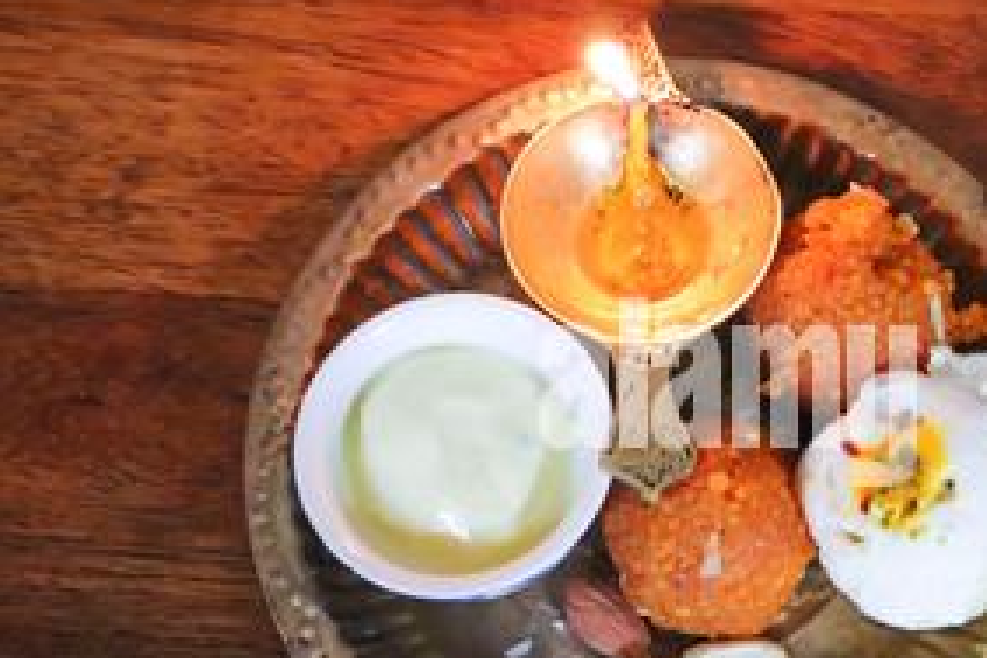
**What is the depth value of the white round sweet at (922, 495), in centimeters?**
~65.0 centimeters

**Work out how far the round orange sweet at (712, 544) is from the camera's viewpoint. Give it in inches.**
~25.8 inches

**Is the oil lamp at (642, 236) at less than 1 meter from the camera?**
yep

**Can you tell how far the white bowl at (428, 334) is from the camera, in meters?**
~0.666 meters

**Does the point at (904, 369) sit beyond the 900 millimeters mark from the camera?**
nope

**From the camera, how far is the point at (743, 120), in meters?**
~0.690 meters

